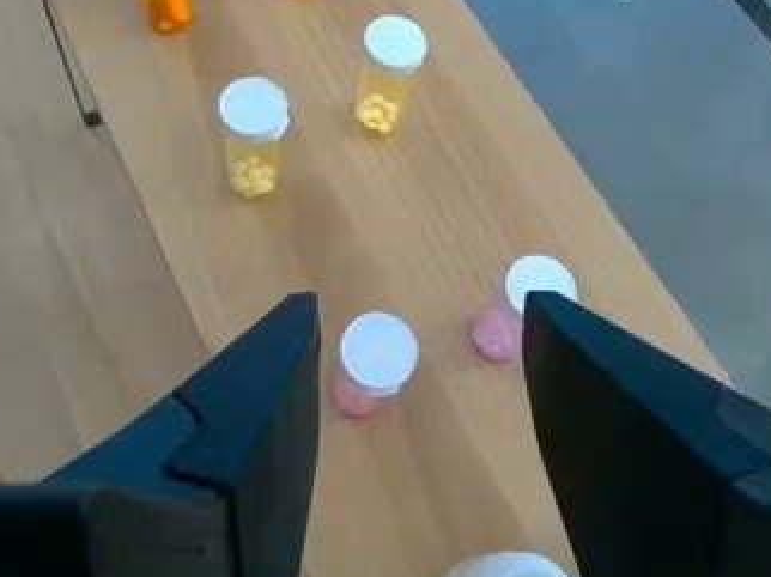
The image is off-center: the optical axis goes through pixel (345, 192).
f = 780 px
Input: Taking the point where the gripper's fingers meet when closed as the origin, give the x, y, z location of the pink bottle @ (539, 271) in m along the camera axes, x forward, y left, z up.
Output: (0.172, -0.055, -0.011)
